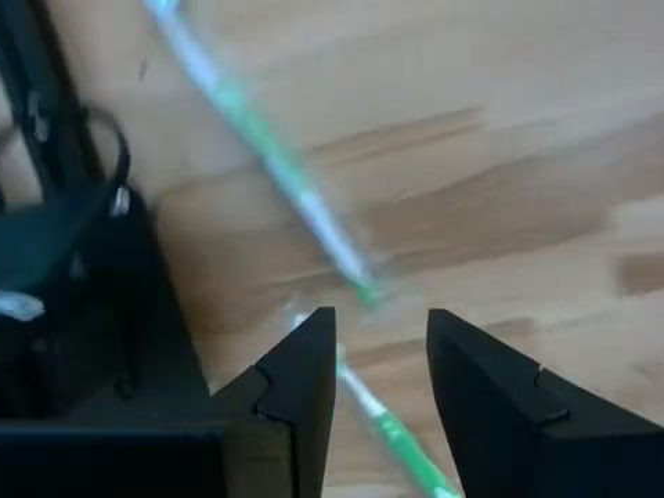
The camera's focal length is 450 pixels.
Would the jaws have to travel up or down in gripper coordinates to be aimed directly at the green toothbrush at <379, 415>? Down
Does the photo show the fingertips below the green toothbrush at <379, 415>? No
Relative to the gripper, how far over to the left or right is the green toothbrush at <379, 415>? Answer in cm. 1.1 cm right
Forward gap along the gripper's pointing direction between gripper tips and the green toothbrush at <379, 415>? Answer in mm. About 93 mm
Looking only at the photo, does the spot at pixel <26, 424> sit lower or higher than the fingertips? Lower
